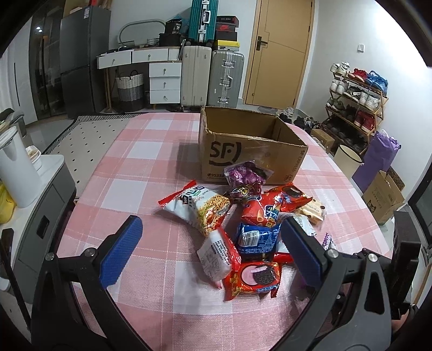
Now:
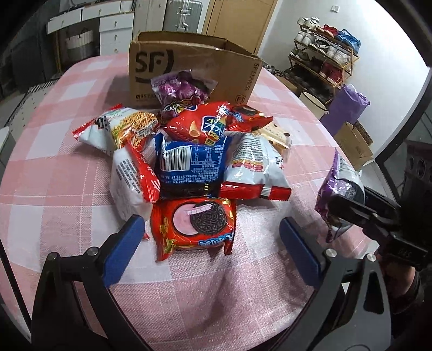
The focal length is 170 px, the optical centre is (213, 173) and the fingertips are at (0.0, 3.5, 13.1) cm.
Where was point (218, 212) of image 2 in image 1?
[271, 271]
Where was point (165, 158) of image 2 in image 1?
[243, 239]
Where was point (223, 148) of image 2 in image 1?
[278, 231]
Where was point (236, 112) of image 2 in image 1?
[286, 194]
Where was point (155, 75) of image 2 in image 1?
[226, 161]
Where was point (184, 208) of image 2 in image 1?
[249, 268]
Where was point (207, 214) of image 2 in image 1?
[263, 272]
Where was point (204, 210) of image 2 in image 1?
[262, 270]
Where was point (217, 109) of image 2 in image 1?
[274, 199]
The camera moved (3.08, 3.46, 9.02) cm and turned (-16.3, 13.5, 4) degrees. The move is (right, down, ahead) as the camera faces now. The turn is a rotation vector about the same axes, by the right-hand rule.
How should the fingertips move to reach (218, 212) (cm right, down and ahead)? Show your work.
Same point in image 1: (271, 271)
Lens distortion: too large to triangulate
Depth by eye ~ 15.0 cm
Right of the camera ~ 0.5 cm
Down from the camera ~ 3.6 cm
Offset = (right, down, depth) - fingertips = (0.5, 3.6, 15.0) - (0.0, 3.5, 13.1) = (0.5, 0.1, 1.9) cm
Between the fingers? no
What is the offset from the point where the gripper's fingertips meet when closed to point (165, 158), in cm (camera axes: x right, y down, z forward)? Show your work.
Same point in image 1: (243, 239)
Lens distortion: too large to triangulate
Depth by eye ~ 13.9 cm
Right of the camera ~ -4.1 cm
Down from the camera ~ -1.2 cm
Offset = (right, down, depth) - fingertips = (-4.1, -1.2, 13.9) - (0.0, 3.5, 13.1) = (-4.1, -4.7, 0.8) cm
Between the fingers? no
